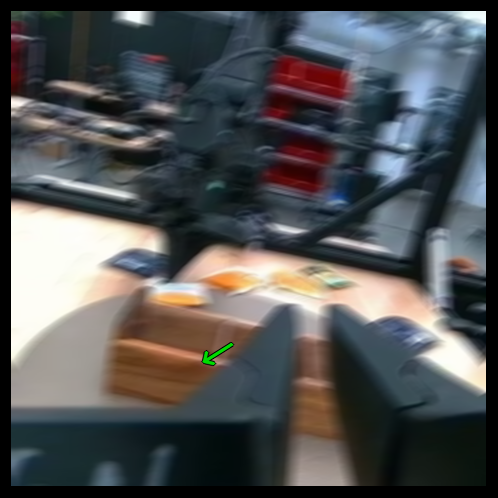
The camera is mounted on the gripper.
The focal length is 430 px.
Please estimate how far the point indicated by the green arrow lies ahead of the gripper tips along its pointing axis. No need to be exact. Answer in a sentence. That'd be 7 inches.
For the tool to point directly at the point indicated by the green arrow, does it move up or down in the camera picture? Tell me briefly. Down, in the image.
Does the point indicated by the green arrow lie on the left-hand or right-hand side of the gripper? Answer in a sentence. Pretty sure it's left.
